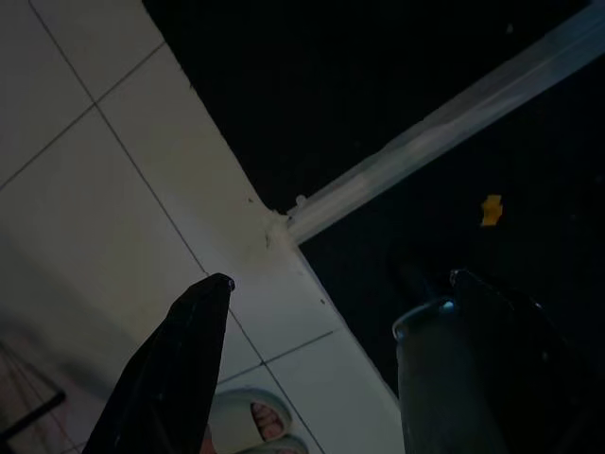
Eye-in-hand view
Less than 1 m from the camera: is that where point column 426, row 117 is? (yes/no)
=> Yes
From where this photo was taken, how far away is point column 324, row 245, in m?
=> That's 0.646 m.
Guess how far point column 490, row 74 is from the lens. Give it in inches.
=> Close to 21.5 in.
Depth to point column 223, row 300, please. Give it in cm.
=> About 10.3 cm.
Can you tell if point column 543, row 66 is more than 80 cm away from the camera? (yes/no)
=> No
